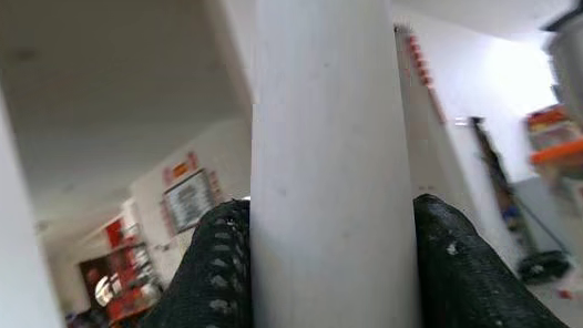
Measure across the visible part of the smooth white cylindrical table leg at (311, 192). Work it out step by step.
Real size: about 2.8 cm
Endpoints: (252, 193), (411, 191)
Size in the image = sqrt((411 - 252)^2 + (193 - 191)^2) = 159 px
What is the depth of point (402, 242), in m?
0.075
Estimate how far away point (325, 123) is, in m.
0.075
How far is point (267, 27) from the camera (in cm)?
8.4
